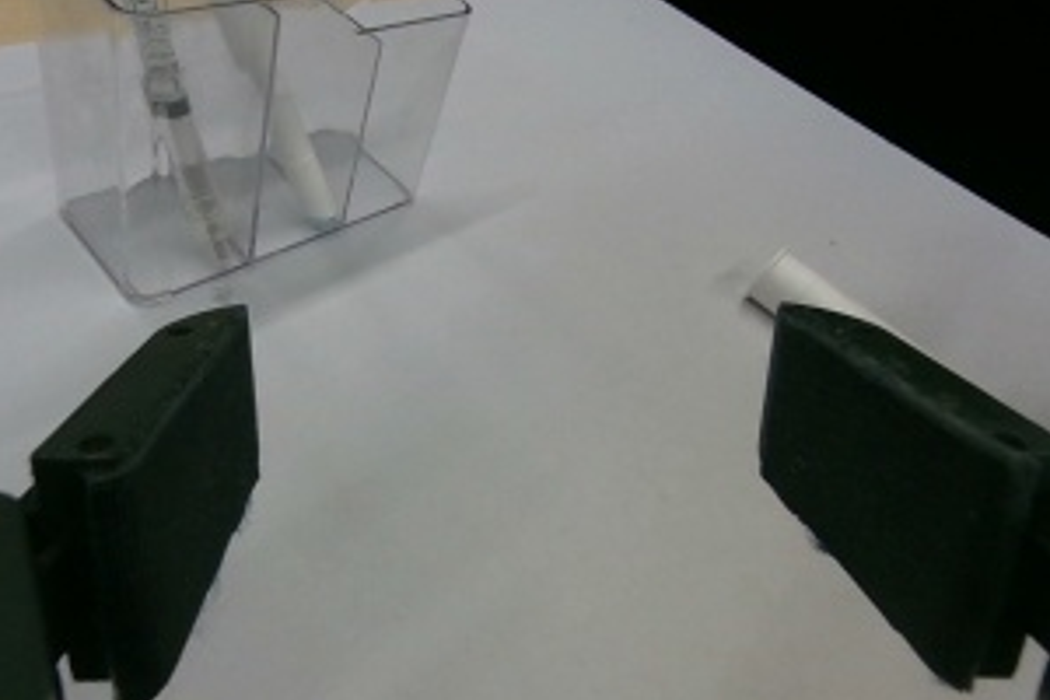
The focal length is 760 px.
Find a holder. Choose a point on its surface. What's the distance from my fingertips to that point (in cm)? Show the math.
Where the fingertips would meet: pixel (519, 341), depth ≈ 11.2 cm
Holder: pixel (309, 29), depth ≈ 21.5 cm
Forward = object depth − fingertip depth = 21.5 − 11.2 = 10.3 cm
Right of the fingertips ≈ -5.0 cm
Down from the fingertips ≈ -8.2 cm
Straight-line distance = √(forward² + right² + down²) = √(10.3² + (-5.0)² + (-8.2)²) = 14.1 cm
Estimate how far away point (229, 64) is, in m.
0.204
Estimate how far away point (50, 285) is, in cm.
24.4
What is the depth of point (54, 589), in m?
0.065
